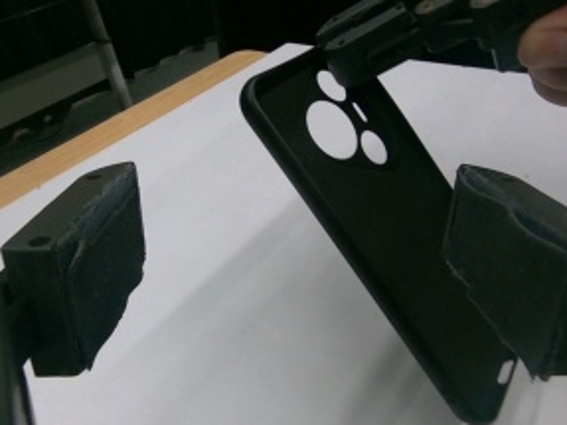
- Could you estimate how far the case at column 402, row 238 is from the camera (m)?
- Roughly 0.188 metres.
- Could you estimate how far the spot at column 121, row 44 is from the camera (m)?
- Roughly 2.191 metres.
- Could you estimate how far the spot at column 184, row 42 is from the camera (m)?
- Roughly 2.476 metres.
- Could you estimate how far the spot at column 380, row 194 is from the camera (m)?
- Roughly 0.192 metres.
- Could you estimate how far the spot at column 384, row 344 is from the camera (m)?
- Roughly 0.240 metres.
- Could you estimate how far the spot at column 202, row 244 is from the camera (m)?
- Roughly 0.318 metres.
